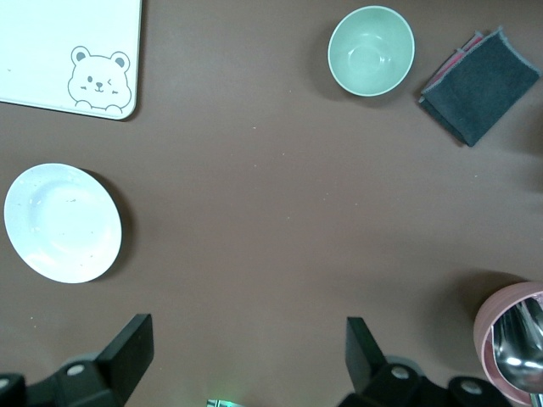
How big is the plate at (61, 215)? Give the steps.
Real span ≈ 22.8 cm
Opposite edges: (17, 178), (108, 268)
Span in the image = √((108 - 17)² + (268 - 178)²) = 128 px
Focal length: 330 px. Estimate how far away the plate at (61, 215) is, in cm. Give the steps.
Distance from the camera = focal length · real span / span in the image = 330 · 22.8 / 128 = 58.8 cm
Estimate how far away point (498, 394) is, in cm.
9.5
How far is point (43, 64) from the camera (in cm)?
56.1
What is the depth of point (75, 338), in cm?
67.5
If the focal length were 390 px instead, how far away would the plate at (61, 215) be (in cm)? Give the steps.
Distance from the camera = focal length · real span / span in the image = 390 · 22.8 / 128 = 69.5 cm
